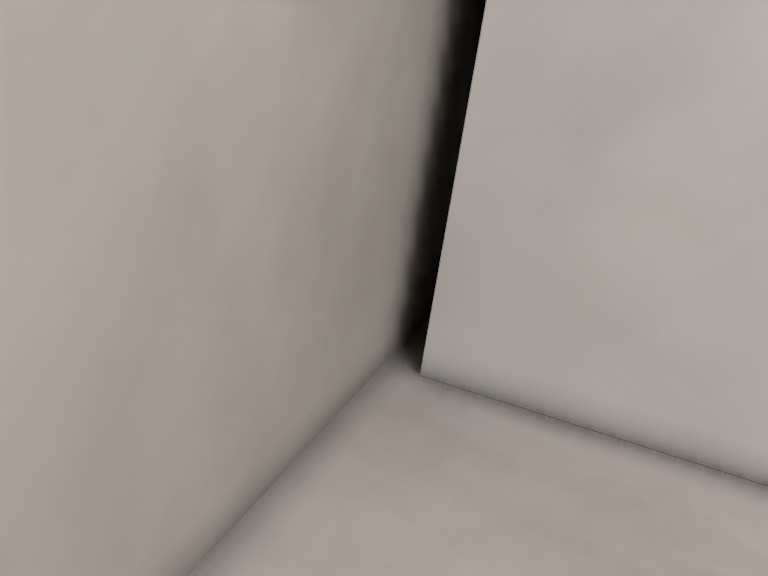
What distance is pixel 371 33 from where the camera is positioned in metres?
0.452

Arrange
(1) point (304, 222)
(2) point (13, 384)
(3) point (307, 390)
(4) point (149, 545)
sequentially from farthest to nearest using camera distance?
(3) point (307, 390), (1) point (304, 222), (4) point (149, 545), (2) point (13, 384)

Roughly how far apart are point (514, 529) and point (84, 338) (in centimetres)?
39.1

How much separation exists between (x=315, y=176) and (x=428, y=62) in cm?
25.6

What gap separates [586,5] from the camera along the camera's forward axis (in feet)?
1.733

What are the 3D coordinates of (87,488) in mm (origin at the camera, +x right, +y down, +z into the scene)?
(-153, 103, 282)

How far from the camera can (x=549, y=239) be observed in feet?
1.982

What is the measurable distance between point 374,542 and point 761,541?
0.367m

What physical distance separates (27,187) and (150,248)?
0.074 meters

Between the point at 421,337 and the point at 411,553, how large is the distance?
1.341 feet

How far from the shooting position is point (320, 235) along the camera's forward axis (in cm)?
45.8

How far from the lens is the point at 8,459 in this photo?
0.234 m

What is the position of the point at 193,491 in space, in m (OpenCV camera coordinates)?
(-0.131, 0.140, 0.376)

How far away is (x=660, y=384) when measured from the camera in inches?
23.75

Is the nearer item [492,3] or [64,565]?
[64,565]

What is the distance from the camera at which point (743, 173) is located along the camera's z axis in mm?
519

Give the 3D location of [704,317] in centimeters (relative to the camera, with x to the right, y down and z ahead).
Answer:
(33.2, 3.1, 56.7)

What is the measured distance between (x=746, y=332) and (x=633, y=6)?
34.0cm

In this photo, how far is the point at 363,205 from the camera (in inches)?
20.79

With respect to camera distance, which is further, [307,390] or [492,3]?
[492,3]

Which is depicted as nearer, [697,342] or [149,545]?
[149,545]

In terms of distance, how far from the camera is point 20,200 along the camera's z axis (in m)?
0.211

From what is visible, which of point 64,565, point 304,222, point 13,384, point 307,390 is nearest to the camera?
point 13,384
